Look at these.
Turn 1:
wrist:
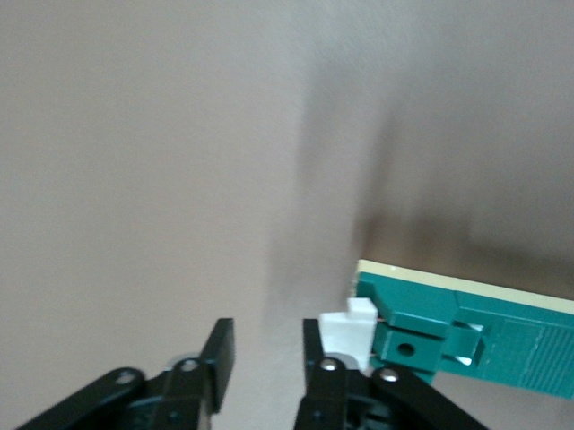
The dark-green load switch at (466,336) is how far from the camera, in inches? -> 6.8 inches
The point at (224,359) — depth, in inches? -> 5.5 inches
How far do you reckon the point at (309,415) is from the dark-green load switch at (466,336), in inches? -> 4.7 inches
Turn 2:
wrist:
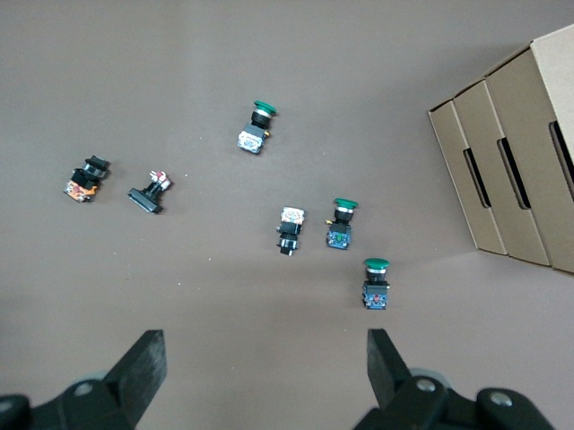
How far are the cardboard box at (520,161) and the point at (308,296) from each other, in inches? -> 14.0 inches
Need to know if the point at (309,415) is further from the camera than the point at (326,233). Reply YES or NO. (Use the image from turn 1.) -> NO
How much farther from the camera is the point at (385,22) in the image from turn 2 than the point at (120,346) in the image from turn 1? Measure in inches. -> 10.7 inches
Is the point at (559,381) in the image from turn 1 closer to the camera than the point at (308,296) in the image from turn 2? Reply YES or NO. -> YES
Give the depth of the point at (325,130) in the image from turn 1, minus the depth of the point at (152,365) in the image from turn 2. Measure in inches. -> 2.0 inches
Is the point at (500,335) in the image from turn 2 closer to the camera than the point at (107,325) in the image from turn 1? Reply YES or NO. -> NO
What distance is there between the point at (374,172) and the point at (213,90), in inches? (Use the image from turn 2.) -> 11.6 inches
